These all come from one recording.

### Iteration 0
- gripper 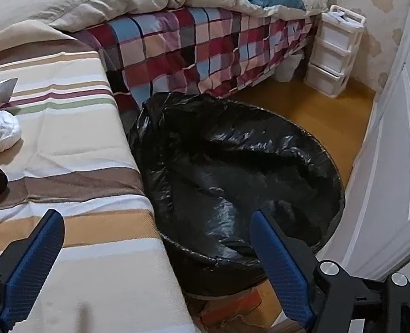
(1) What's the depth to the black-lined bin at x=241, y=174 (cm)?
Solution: 42.0
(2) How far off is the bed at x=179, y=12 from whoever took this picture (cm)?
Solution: 64.4

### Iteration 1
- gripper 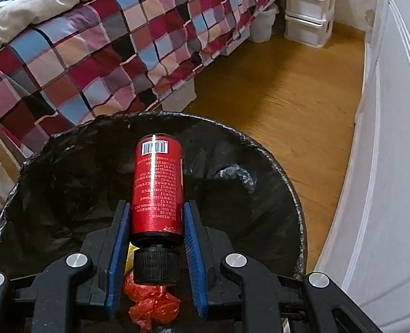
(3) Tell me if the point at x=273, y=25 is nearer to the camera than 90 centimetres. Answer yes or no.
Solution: No.
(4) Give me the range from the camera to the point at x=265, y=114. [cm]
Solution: 113.1

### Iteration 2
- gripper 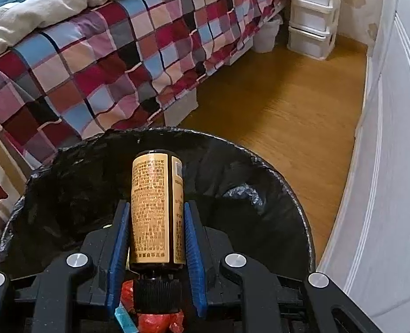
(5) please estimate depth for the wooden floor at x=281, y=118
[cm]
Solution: 117.1
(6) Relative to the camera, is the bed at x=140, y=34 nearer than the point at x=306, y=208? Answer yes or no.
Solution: Yes.
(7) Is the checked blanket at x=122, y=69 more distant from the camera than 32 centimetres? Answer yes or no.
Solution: Yes.
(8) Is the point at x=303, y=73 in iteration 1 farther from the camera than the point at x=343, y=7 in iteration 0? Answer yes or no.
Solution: No.
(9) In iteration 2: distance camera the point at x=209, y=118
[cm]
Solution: 117.1
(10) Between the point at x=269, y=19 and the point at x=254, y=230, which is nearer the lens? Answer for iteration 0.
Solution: point at x=254, y=230
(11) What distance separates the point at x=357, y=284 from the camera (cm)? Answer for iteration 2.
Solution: 35.0
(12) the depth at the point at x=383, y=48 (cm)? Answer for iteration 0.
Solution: 154.2
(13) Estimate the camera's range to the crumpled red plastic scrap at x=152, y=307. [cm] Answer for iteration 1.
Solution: 25.5
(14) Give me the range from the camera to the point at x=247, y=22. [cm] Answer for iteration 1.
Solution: 109.4
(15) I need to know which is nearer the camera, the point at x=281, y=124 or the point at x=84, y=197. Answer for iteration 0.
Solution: point at x=84, y=197
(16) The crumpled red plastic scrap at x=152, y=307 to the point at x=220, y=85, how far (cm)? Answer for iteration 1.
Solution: 114.4
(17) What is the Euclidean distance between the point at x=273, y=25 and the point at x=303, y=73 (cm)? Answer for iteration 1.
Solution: 47.6
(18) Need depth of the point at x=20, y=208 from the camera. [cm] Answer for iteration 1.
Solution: 22.7
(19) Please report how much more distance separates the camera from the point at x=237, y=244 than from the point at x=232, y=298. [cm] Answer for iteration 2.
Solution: 18.6
